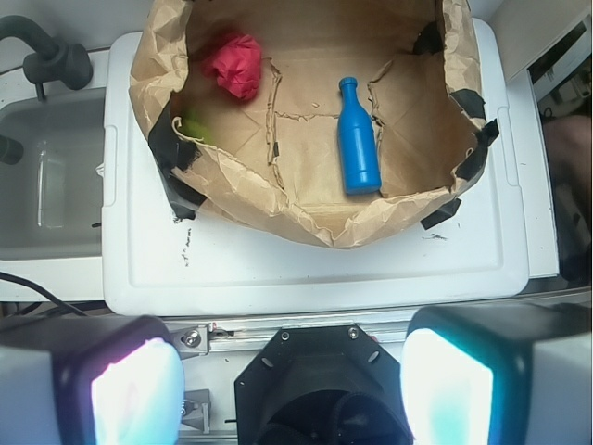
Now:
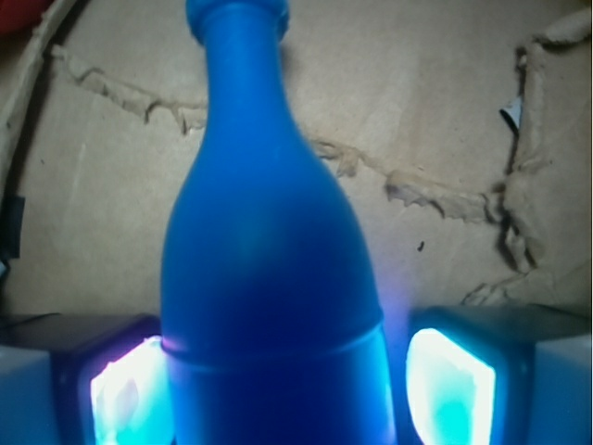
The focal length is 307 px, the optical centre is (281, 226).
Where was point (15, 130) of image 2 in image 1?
[272, 128]
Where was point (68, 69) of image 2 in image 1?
[278, 113]
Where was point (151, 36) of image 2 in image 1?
[294, 103]
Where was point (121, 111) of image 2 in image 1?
[293, 120]
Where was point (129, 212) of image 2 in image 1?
[301, 139]
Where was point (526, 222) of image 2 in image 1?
[379, 117]
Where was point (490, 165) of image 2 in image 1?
[368, 109]
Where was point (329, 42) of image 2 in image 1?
[330, 95]
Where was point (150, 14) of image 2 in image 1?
[291, 99]
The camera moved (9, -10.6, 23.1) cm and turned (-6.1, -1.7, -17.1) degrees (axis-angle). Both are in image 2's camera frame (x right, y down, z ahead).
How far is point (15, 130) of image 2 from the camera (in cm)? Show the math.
Same point in image 1: (272, 128)
Lens distortion: too large to triangulate
Depth by eye ~ 6.0 cm
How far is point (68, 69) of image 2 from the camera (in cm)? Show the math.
Same point in image 1: (278, 113)
Lens distortion: too large to triangulate
Depth by eye ~ 6.3 cm
